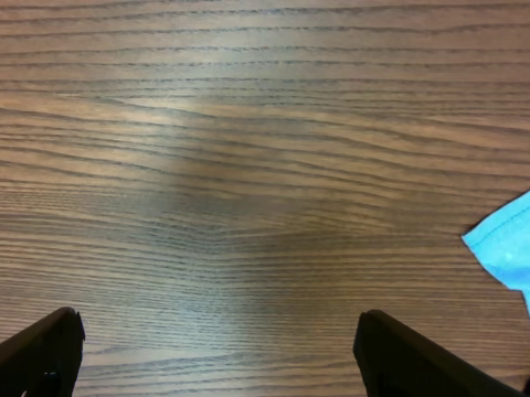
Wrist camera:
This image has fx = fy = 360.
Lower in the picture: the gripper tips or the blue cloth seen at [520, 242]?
the gripper tips

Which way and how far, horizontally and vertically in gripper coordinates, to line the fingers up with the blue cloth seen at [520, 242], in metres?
right: 0.188 m; down: 0.047 m

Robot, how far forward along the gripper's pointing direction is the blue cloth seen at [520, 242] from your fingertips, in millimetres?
120 mm

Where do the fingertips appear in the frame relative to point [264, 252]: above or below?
below

